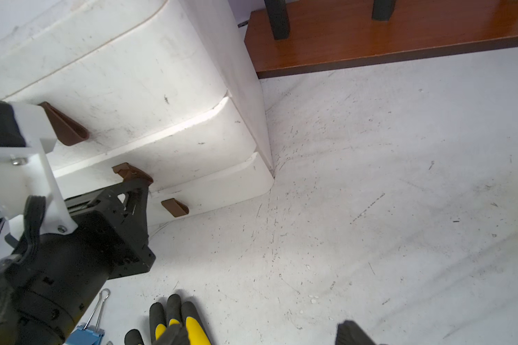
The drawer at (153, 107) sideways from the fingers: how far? Left 90 millimeters.
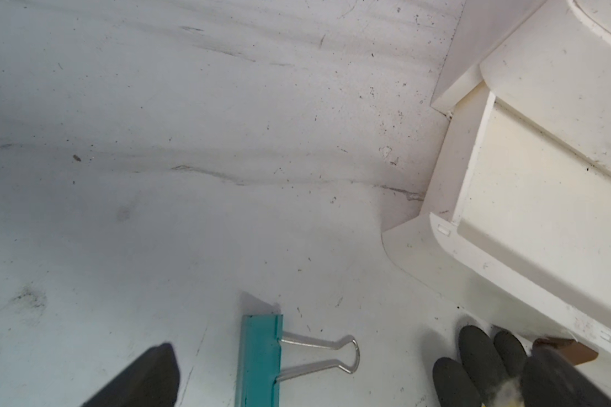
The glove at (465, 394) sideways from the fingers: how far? Right 69 millimeters.
